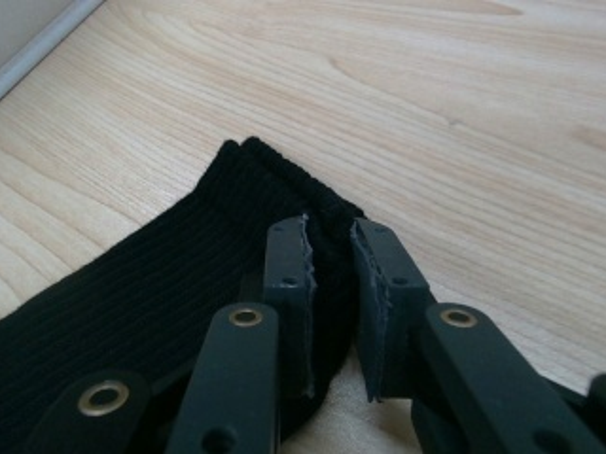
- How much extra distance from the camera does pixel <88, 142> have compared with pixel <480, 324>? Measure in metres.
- 0.100 m
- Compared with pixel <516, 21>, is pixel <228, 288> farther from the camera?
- No
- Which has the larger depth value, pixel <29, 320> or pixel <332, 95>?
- Pixel <332, 95>
